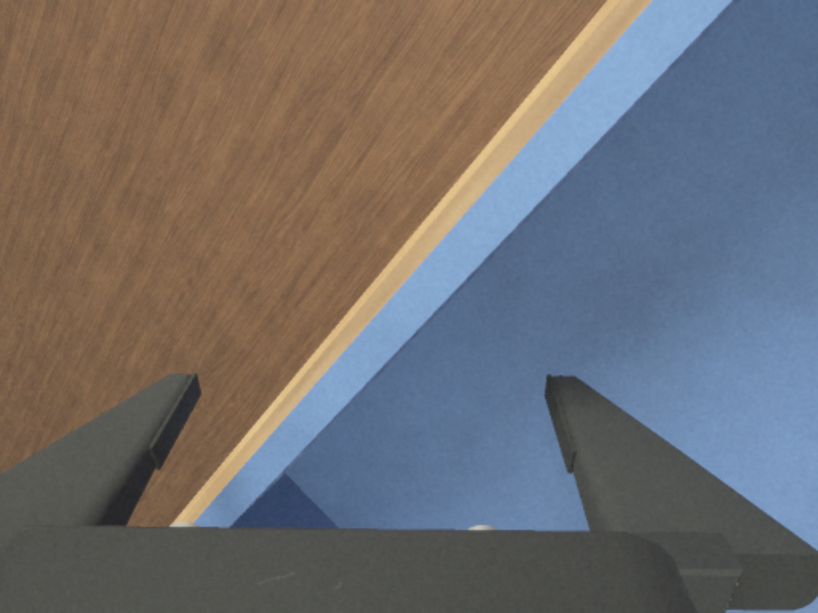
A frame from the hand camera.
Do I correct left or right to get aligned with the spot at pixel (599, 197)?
Right.
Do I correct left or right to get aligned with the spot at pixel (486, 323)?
Right.
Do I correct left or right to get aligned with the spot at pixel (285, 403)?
Left.
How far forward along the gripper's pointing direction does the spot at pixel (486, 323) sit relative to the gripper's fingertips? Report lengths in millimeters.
About 14 mm.
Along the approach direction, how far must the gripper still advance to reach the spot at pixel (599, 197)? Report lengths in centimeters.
About 1.1 cm.
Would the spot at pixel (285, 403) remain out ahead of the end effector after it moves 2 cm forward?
Yes.
